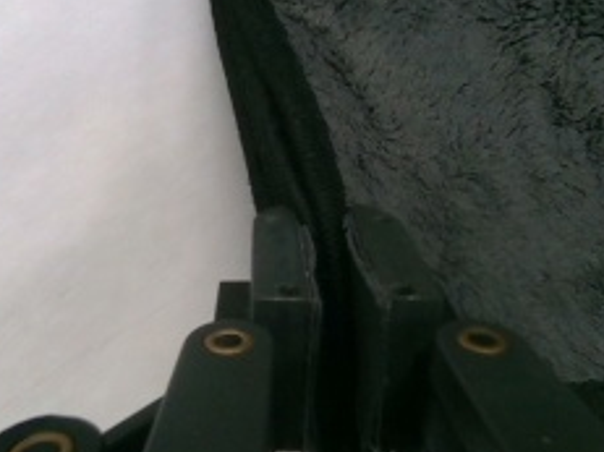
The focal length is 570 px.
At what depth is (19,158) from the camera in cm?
14.4

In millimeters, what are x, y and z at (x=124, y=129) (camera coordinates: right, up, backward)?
(-49, 26, -152)

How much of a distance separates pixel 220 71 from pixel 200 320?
2.81 inches

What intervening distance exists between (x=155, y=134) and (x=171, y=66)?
0.022 metres

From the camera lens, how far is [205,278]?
0.143 meters

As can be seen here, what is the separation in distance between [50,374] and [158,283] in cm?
3.3

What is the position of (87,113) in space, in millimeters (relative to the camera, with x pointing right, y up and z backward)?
(-59, 31, -151)

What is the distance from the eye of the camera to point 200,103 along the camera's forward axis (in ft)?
0.519

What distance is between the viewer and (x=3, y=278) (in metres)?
0.134

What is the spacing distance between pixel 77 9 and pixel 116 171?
53 millimetres

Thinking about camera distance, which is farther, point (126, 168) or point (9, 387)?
point (126, 168)

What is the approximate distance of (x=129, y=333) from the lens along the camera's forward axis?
13.6cm

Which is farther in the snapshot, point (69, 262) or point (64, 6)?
point (64, 6)

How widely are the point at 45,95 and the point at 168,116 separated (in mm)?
34

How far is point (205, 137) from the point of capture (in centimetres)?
15.5

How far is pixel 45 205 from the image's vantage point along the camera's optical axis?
0.141 m

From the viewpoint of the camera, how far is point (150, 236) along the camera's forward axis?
0.144 meters

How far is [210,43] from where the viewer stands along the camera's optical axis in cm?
16.5

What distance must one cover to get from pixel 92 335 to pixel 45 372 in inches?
0.52

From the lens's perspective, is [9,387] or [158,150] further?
[158,150]

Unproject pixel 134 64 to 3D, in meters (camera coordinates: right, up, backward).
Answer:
(-0.048, 0.046, -0.158)
